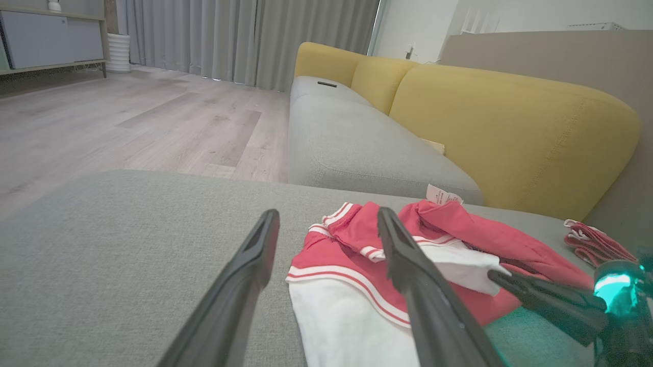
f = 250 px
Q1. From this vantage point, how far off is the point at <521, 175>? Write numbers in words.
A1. Seventy centimetres.

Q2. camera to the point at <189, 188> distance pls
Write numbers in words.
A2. Thirty-seven centimetres.

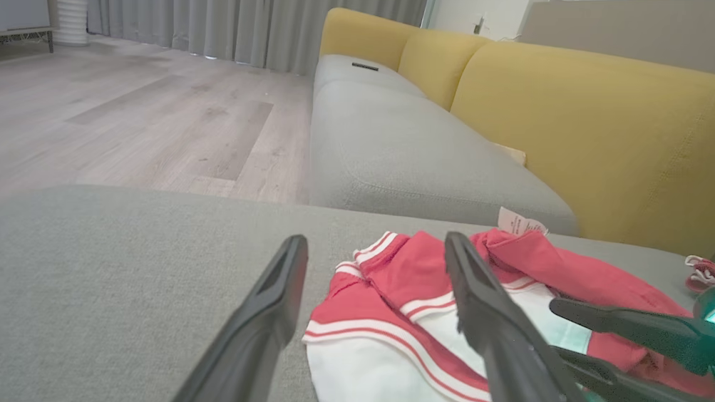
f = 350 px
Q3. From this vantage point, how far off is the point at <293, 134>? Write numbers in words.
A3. One hundred eighty-five centimetres.

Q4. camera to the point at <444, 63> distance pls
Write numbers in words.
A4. One hundred seventy-nine centimetres.

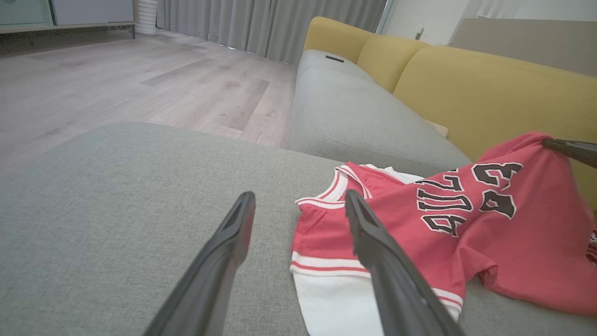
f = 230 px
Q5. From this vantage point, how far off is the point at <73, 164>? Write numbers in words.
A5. Twenty-five centimetres.

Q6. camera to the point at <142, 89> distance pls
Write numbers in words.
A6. One hundred thirty-three centimetres.

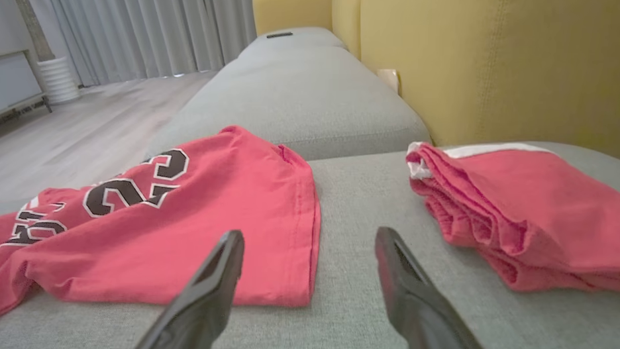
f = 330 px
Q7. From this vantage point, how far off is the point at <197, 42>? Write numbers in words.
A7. Three hundred forty-eight centimetres.

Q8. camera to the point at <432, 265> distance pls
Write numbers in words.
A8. Twenty-two centimetres.

